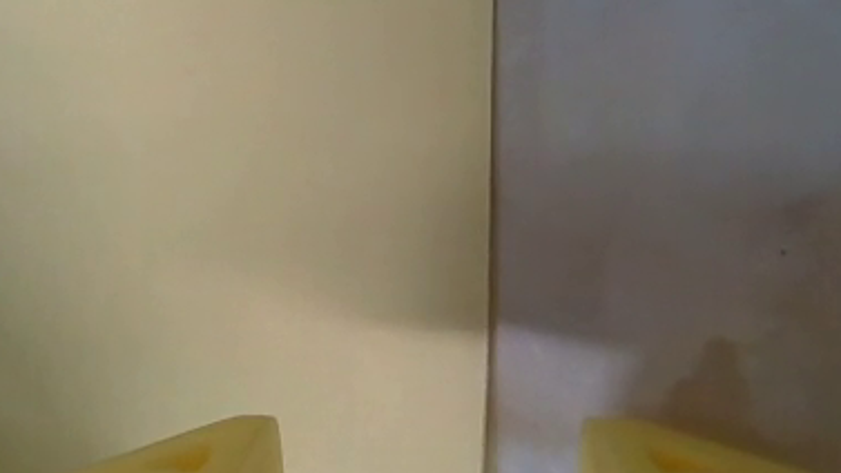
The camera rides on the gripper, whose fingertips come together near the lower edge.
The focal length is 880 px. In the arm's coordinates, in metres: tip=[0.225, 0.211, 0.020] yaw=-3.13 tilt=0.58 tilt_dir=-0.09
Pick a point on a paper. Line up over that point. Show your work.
Paper: pixel (181, 25)
Where the gripper would land: (493, 388)
Offset right in the picture ≈ -0.045 m
Offset up in the picture ≈ 0.038 m
Picture right, in the arm's axes = (cos(yaw), sin(yaw)) = (cos(-3.13), sin(-3.13)) = (-1.000, -0.012)
Picture up, in the arm's axes = (-sin(yaw), cos(yaw)) = (0.012, -1.000)
Move = offset right × picture right + offset up × picture up = -0.045 × (-1.000, -0.012) + 0.038 × (0.012, -1.000) = (0.045, -0.037) m
New position = tip + move = (0.225, 0.211) + (0.045, -0.037) = (0.270, 0.174) m
Length of the move = √(0.045² + (-0.037)²) = 0.058 m
Already lined up (within 0.02 m)? 0.058 ≥ 0.02, so no
